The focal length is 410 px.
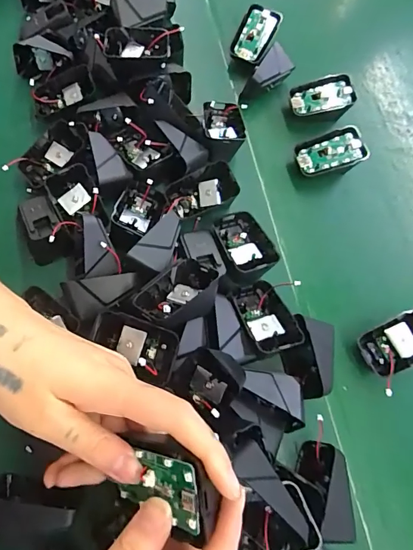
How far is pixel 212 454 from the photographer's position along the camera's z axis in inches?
8.00

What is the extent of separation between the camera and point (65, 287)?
347 millimetres

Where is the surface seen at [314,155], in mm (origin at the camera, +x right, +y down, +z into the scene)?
(116, -133, 468)

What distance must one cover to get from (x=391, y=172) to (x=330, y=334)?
0.779ft

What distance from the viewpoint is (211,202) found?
1.380 ft

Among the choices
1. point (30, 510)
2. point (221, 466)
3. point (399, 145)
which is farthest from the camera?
point (399, 145)

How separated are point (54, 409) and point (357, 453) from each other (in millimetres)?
286

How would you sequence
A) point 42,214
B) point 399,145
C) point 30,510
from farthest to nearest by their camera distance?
1. point 399,145
2. point 42,214
3. point 30,510

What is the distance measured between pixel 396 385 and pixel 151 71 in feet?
1.310

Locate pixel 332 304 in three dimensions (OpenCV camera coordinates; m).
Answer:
(0.124, 0.028, 0.443)

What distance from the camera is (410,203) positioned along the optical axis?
500mm

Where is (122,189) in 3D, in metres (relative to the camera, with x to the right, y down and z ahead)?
(-0.085, -0.087, 0.402)

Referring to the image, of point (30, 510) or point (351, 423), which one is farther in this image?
point (351, 423)

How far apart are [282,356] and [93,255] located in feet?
0.635

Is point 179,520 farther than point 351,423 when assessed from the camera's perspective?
No

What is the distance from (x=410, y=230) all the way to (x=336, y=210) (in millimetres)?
83

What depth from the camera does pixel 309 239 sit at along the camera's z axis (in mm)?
466

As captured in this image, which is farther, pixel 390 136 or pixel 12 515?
pixel 390 136

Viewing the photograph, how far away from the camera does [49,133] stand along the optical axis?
405mm

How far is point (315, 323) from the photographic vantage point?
1.247ft

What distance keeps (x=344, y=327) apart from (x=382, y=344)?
3.6 centimetres

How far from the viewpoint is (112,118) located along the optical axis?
1.421 feet

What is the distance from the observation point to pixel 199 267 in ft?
1.187
